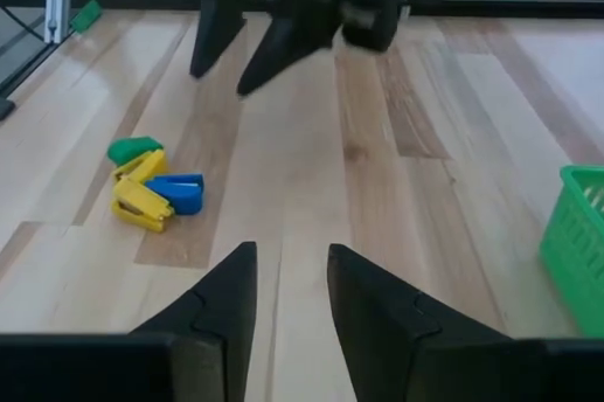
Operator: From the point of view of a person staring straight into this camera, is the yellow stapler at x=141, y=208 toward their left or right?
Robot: Right
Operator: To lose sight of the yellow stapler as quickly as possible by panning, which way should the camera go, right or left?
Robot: Right
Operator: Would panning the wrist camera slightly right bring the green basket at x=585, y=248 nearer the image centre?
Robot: Yes
